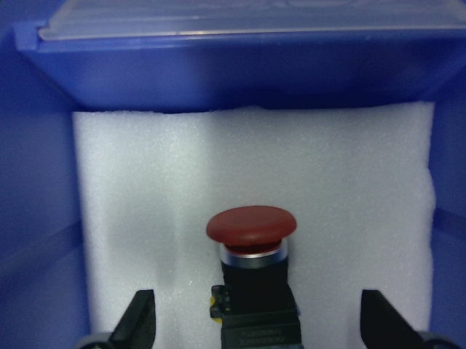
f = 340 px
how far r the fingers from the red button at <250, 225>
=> Approximately 39 mm.
